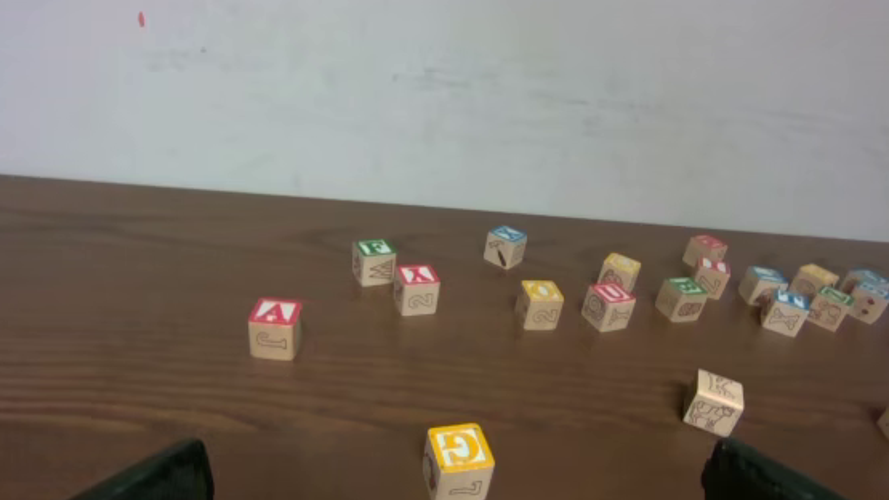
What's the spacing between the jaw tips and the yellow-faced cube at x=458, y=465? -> 182 millimetres
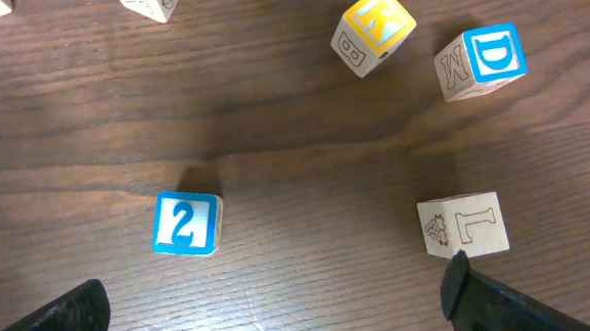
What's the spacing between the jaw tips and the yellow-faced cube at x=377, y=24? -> 158 millimetres
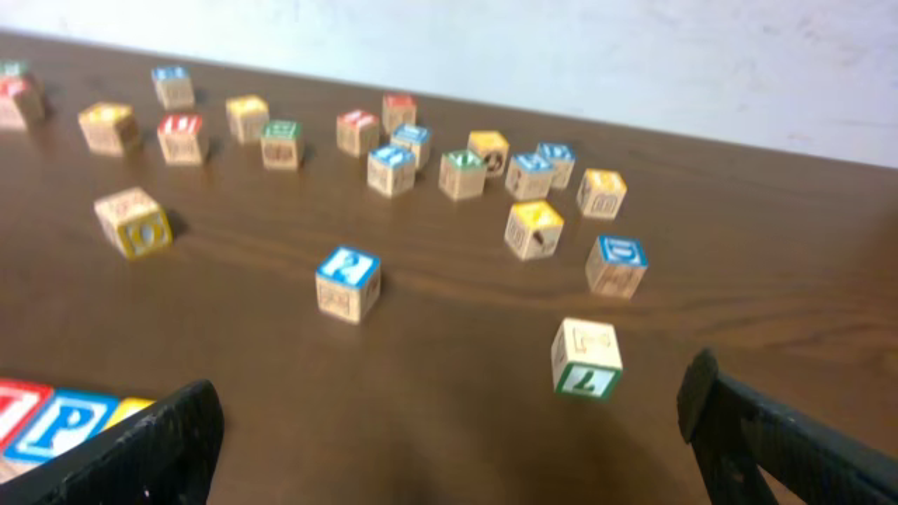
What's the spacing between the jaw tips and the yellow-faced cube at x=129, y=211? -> 289 millimetres
